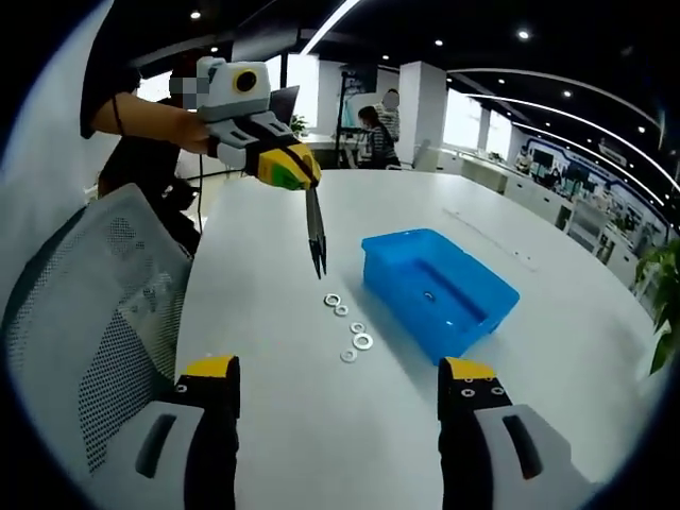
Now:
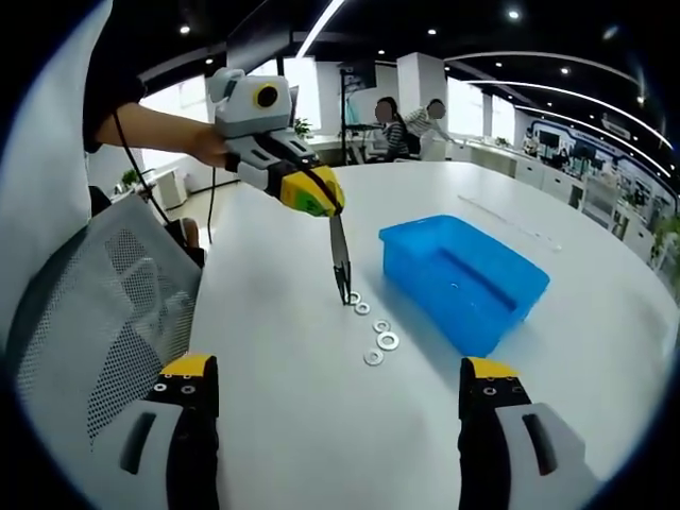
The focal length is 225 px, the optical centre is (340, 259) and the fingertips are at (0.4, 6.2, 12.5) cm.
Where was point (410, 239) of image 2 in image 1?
[391, 250]
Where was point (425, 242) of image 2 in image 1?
[405, 253]
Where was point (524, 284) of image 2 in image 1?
[495, 299]
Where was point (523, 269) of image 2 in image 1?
[495, 285]
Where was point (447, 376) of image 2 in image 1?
[417, 378]
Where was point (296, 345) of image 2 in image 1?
[278, 340]
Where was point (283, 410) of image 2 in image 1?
[263, 399]
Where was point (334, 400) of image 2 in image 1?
[310, 391]
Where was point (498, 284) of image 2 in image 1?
[471, 297]
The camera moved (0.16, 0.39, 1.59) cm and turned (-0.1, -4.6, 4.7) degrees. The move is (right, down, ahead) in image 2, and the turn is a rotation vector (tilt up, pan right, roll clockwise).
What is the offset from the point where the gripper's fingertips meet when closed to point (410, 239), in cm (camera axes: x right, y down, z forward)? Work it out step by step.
Same point in image 1: (391, 250)
Lens distortion: small
Corrected for the turn = (391, 250) rotated by (0.1, 4.6, -4.7) degrees = (409, 244)
Disparity in y = 244 - 239 = 5 px, too small to triangulate
Depth ~ 26.4 cm
Right of the camera ~ 8.5 cm
Down from the camera ~ -2.4 cm
Offset = (right, down, depth) - fingertips = (8.5, -2.4, 26.4) - (0.4, 6.2, 12.5) = (8.1, -8.6, 13.9) cm
If I closed now, would that point be between the fingertips? no
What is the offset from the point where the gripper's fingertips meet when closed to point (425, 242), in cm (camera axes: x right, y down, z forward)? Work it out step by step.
Same point in image 1: (405, 253)
Lens distortion: small
Corrected for the turn = (405, 253) rotated by (0.1, 4.6, -4.7) degrees = (424, 246)
Disparity in y = 246 - 242 = 4 px, too small to triangulate
Depth ~ 27.8 cm
Right of the camera ~ 11.0 cm
Down from the camera ~ -2.2 cm
Offset = (right, down, depth) - fingertips = (11.0, -2.2, 27.8) - (0.4, 6.2, 12.5) = (10.6, -8.4, 15.3) cm
If I closed now, would that point be between the fingertips? no
